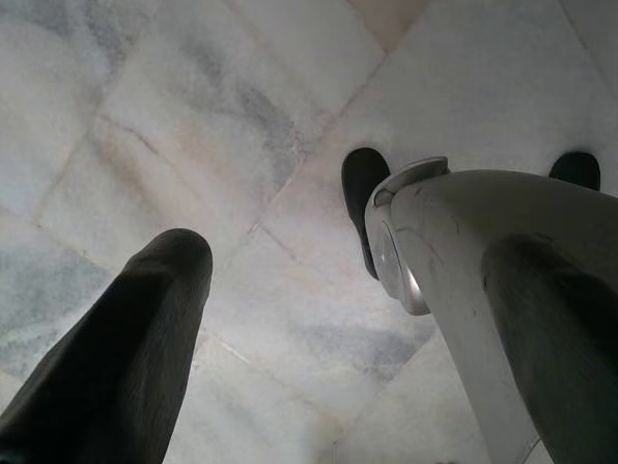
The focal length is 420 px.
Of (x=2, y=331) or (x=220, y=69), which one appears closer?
(x=220, y=69)

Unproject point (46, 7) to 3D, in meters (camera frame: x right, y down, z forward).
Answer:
(-0.352, -0.300, 0.565)

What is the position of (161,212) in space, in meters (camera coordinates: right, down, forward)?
(-0.211, -0.028, 0.603)

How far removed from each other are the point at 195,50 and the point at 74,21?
169 millimetres

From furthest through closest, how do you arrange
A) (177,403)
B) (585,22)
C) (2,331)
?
(2,331), (585,22), (177,403)

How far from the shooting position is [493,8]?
0.541m

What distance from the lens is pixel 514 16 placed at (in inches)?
21.18

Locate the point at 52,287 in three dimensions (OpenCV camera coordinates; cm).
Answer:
(-38.7, 8.3, 63.6)

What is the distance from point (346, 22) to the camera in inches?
21.65

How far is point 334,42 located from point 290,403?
1.739 ft

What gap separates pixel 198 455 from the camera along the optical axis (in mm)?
678

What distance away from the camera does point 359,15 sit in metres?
0.551

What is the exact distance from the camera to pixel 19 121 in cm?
58.7

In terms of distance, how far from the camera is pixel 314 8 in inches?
21.73

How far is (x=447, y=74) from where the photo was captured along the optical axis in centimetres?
54.9

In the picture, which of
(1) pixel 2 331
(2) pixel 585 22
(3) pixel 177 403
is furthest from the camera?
(1) pixel 2 331

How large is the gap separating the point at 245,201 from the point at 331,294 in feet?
0.598

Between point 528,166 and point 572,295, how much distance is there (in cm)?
56.7

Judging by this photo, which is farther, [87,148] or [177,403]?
[87,148]

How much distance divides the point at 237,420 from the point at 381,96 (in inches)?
21.00

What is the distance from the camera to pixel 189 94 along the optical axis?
56.8 centimetres

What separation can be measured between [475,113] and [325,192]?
0.228m

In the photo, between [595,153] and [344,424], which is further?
[344,424]
